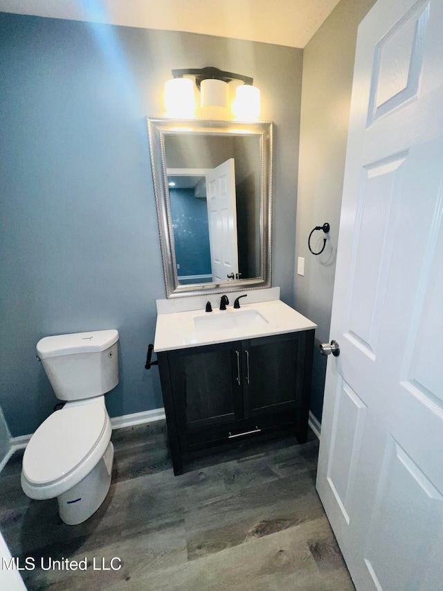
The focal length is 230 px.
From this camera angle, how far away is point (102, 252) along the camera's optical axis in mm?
1389

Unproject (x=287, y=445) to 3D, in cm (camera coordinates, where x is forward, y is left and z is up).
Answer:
(150, -43, -97)

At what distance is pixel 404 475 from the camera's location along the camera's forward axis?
0.63 m

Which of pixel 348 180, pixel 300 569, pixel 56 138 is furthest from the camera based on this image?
pixel 56 138

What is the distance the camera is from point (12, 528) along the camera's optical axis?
115cm

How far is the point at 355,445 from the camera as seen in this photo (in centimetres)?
85

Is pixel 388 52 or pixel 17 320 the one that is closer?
pixel 388 52

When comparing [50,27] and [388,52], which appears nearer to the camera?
[388,52]

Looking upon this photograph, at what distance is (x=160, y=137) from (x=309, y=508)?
212 cm

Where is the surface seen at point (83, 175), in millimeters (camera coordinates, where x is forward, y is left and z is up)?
(1272, 760, 659)

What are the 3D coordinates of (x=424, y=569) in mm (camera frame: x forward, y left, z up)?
(570, -501, -674)

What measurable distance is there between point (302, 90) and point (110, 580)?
2.63 meters

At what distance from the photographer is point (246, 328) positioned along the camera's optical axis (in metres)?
1.27

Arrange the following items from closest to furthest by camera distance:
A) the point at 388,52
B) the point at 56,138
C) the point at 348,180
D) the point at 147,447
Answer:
the point at 388,52, the point at 348,180, the point at 56,138, the point at 147,447

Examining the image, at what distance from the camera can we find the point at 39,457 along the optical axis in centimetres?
102

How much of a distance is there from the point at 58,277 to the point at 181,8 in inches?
58.1

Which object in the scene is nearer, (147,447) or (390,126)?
(390,126)

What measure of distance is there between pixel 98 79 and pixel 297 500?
94.6 inches

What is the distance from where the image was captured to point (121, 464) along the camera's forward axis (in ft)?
4.70

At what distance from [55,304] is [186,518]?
1.37 metres

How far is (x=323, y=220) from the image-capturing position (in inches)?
51.5

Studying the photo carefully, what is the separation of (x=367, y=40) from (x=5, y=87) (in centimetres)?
155

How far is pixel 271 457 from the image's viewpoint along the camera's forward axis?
1432 mm
